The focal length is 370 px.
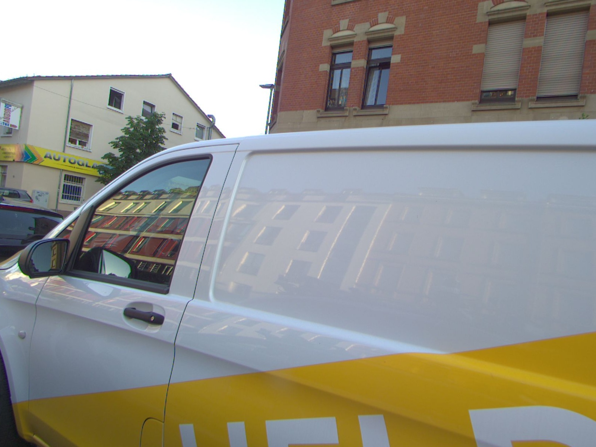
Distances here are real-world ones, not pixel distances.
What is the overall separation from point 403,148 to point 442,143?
121 millimetres

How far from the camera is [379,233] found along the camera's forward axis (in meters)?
1.12

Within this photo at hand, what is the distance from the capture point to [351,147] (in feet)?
4.10

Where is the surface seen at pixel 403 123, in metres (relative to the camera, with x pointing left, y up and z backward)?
(-0.33, 0.30, -1.14)

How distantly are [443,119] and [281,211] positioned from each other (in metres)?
0.60

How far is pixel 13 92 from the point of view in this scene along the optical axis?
24.2 metres

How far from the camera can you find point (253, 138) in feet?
5.01

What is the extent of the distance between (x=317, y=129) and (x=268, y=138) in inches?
8.4

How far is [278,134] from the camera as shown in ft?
4.75

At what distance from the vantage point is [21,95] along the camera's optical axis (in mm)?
23565

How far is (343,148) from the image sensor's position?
1.28 m

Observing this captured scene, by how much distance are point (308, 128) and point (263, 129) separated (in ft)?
0.54

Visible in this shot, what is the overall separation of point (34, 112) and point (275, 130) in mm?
27325

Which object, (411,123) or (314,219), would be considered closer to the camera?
(411,123)

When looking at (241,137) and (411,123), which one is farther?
(241,137)

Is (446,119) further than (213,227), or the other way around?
(213,227)

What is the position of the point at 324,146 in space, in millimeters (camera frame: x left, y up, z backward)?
(-106, 292, -1455)

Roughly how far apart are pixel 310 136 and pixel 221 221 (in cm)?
48

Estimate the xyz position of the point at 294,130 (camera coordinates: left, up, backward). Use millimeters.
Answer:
(14, 327, -1354)

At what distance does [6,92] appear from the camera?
24.9 meters

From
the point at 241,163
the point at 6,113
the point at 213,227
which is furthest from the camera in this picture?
the point at 6,113

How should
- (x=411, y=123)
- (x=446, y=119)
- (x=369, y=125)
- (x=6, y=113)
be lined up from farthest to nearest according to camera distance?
(x=6, y=113)
(x=369, y=125)
(x=411, y=123)
(x=446, y=119)

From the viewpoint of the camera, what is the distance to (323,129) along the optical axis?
131cm
